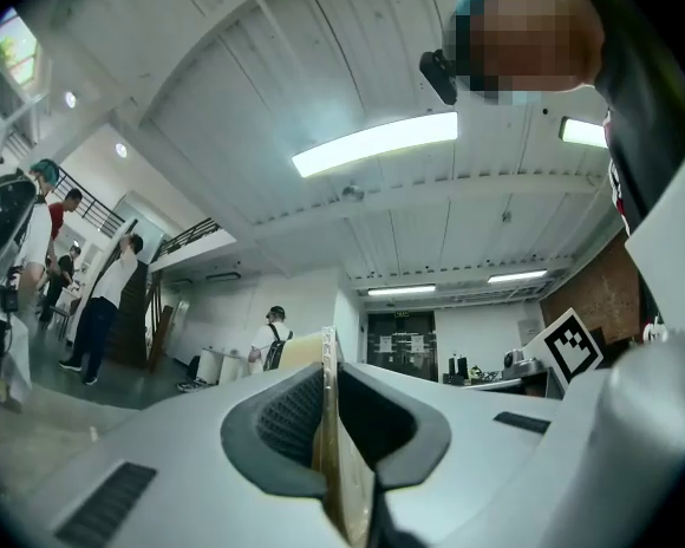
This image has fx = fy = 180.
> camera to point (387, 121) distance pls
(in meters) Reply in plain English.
Maybe 1.27 metres.
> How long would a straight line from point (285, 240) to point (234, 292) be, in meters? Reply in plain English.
I get 2.26 metres.
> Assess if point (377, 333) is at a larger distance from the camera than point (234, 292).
Yep
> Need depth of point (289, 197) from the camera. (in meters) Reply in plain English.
Point (289, 197) sits about 2.11 metres away.
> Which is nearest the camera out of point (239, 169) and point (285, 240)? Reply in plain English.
Point (239, 169), it seems.
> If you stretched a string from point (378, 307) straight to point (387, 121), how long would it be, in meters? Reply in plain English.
My estimate is 4.57 metres.
